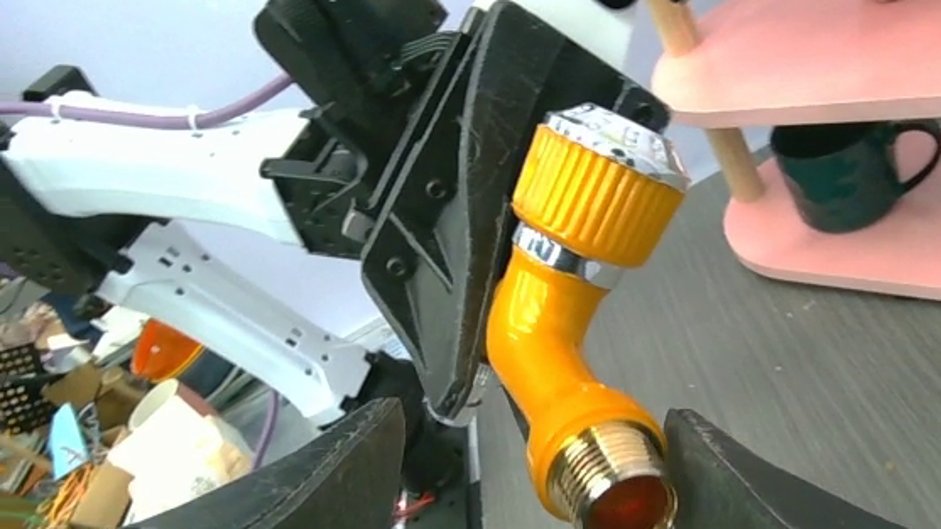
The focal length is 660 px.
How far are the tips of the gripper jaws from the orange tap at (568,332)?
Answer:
21 millimetres
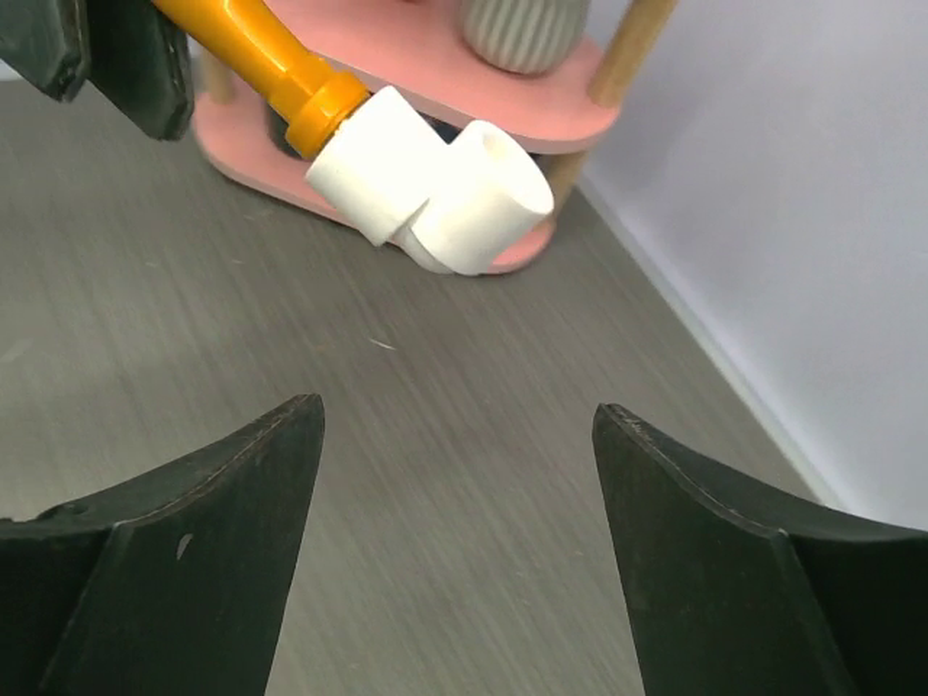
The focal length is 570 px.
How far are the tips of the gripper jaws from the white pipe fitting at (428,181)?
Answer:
60 millimetres
